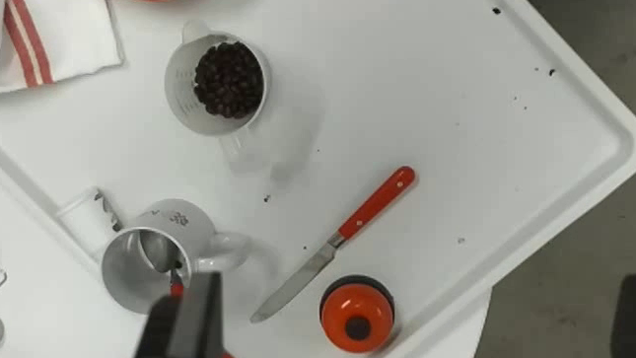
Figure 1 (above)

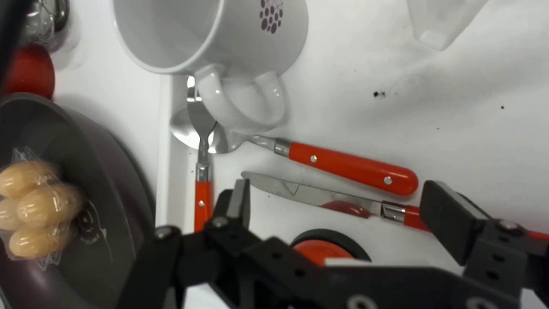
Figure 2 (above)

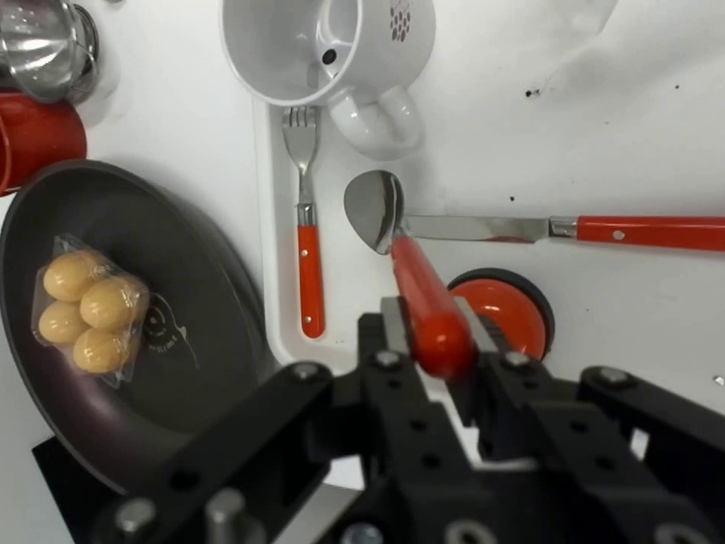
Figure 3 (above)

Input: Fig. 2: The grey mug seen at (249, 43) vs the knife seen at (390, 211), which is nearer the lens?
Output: the grey mug
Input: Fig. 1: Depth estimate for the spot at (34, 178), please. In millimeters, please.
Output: approx. 696 millimetres
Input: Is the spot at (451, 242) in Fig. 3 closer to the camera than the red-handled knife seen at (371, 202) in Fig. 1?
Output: yes
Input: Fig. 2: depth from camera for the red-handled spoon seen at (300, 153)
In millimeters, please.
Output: approx. 230 millimetres
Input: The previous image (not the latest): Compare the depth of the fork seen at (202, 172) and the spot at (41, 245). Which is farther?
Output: the spot at (41, 245)
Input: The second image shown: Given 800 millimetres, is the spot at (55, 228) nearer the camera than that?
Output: yes
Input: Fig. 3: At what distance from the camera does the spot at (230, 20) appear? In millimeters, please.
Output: approx. 290 millimetres
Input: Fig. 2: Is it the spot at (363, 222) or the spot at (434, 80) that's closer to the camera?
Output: the spot at (434, 80)
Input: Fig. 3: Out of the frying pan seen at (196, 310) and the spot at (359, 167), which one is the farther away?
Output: the frying pan seen at (196, 310)
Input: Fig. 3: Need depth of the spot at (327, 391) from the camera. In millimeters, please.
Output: approx. 116 millimetres
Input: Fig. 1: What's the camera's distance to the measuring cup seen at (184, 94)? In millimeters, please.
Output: approx. 623 millimetres
